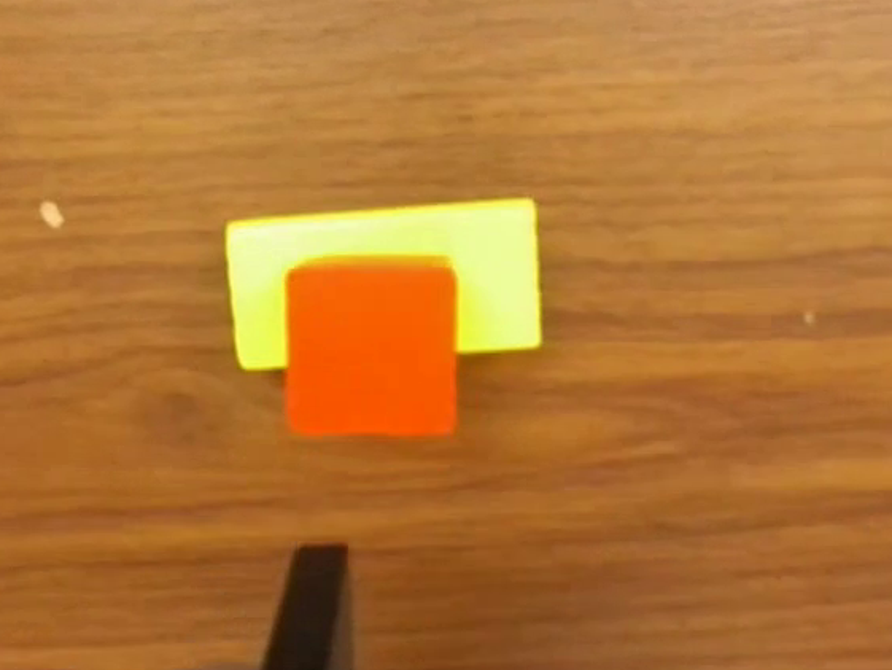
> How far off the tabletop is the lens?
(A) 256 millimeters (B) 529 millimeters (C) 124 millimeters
A
